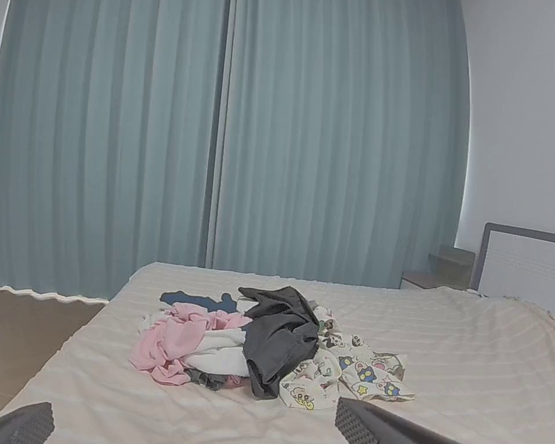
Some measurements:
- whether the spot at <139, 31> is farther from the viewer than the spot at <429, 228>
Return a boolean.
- False
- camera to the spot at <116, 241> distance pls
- I'd estimate 1.69 m.
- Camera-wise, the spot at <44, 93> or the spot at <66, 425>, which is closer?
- The spot at <66, 425> sits closer.
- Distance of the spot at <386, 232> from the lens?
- Maybe 2.02 m.
